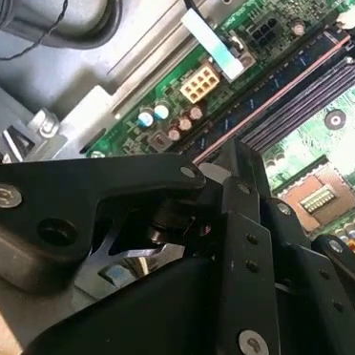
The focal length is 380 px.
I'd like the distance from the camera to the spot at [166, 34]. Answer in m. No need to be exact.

About 0.20 meters.

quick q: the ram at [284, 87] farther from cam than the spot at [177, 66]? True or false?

false

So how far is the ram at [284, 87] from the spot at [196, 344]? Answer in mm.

~123 millimeters

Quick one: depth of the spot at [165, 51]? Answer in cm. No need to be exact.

About 20 centimeters.

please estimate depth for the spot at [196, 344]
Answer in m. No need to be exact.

It's 0.07 meters away.

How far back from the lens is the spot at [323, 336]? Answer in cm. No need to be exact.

Roughly 7 centimeters from the viewpoint.

